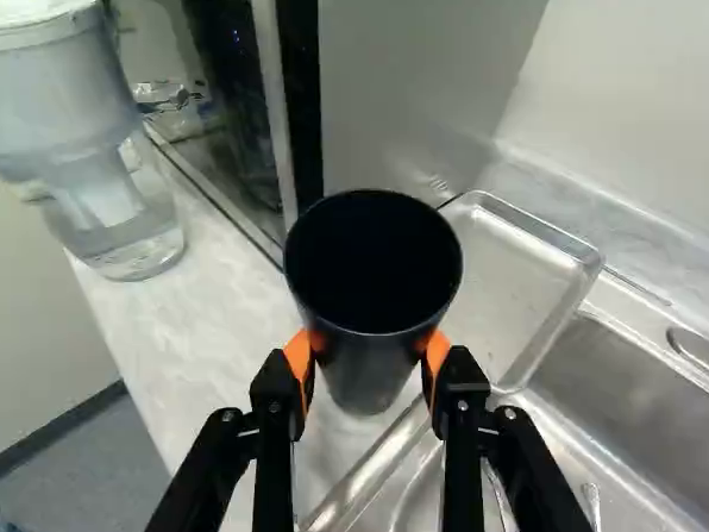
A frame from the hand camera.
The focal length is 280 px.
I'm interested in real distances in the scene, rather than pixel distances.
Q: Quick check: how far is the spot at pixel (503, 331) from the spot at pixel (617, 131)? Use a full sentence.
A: The distance from the spot at pixel (503, 331) to the spot at pixel (617, 131) is 0.326 m.
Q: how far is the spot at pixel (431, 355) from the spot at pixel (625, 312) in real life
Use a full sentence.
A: The Euclidean distance from the spot at pixel (625, 312) to the spot at pixel (431, 355) measures 0.405 m.
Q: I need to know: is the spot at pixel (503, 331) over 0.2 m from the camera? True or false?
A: true
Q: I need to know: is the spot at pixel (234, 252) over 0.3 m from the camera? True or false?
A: true
